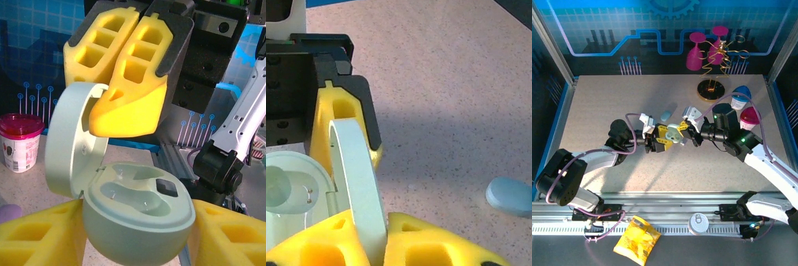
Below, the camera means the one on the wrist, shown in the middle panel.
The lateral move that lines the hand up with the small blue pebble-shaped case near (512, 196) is 16.7 centimeters right.
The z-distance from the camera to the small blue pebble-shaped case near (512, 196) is 37.4 centimeters.
